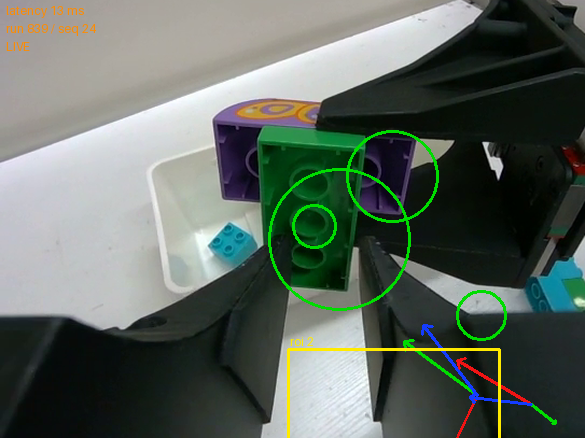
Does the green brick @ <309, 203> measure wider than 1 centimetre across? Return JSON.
{"estimate": true}
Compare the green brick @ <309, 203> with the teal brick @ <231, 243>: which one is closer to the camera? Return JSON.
{"estimate": "green brick"}
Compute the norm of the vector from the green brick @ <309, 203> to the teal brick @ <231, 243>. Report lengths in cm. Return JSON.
{"estimate_cm": 27.4}
